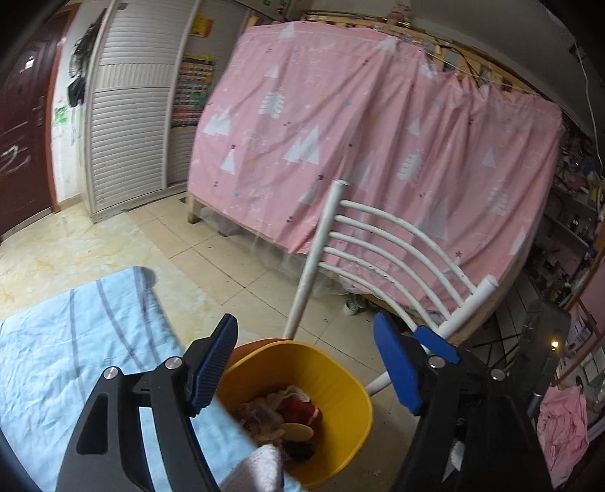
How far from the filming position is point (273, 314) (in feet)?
3.917

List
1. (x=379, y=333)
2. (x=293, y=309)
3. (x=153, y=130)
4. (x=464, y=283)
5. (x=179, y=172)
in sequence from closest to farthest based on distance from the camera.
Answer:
(x=379, y=333), (x=464, y=283), (x=293, y=309), (x=153, y=130), (x=179, y=172)

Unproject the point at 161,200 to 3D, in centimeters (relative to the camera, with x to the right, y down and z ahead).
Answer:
(-129.1, -52.4, 178.3)

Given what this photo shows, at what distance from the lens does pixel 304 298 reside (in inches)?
21.46

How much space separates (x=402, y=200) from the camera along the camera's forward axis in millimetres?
1036

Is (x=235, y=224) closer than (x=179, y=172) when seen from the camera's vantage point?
Yes

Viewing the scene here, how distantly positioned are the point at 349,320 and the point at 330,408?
948mm

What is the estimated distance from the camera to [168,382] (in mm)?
60

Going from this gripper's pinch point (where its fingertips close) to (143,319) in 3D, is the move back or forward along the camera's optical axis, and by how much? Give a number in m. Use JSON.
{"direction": "forward", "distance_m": 0.062}

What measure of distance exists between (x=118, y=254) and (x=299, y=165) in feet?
4.108

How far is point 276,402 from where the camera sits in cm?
40.0

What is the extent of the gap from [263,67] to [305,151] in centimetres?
62.1

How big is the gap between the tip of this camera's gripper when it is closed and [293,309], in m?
0.447

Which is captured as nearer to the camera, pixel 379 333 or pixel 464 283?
pixel 379 333

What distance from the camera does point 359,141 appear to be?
1002 millimetres

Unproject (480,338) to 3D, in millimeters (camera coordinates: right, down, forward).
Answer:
(1305, 593, 1276)

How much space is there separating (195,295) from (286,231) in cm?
59.4

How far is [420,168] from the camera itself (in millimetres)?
938

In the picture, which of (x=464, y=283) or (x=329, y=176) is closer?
(x=464, y=283)

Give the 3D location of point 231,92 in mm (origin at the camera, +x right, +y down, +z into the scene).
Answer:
(-446, -1022, 1119)

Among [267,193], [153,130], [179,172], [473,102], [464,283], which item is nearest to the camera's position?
[464,283]

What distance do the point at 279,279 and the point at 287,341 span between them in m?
1.068

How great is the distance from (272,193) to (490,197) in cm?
110.5

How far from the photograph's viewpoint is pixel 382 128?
942mm

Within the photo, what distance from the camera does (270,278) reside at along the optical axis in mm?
1406

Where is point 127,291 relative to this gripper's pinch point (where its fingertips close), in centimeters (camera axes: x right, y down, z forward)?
(-20.3, 0.3, 8.0)

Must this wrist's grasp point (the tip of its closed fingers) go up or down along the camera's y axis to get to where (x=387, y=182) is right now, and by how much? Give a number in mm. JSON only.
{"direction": "up", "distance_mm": 401}
